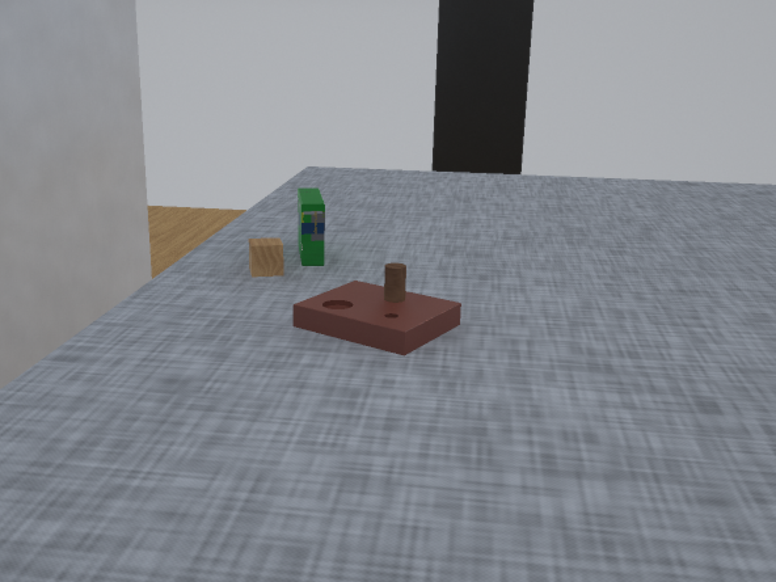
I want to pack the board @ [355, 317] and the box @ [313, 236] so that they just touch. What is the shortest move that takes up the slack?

4in

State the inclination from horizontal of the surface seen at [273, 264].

90 degrees

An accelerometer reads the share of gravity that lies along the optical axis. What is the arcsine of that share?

17 degrees

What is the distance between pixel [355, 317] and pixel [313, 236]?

8in

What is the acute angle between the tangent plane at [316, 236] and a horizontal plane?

90 degrees

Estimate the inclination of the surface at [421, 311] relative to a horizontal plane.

0 degrees

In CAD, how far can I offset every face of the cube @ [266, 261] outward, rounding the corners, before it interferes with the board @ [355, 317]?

4in

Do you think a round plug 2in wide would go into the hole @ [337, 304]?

no

